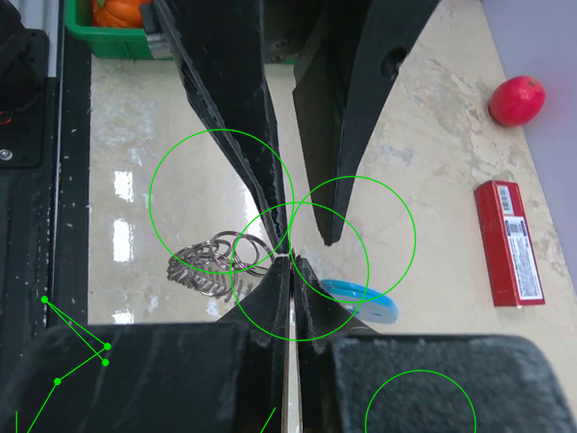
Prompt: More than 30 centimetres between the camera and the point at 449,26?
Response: Yep.

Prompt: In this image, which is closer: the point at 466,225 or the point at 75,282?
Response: The point at 75,282.

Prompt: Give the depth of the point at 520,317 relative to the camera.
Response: 52.5 centimetres.

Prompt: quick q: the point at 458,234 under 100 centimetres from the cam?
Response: Yep.

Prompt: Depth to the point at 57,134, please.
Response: 45.4 centimetres.

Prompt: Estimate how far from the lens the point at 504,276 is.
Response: 50.2 centimetres.

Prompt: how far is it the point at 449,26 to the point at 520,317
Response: 53.1 centimetres.

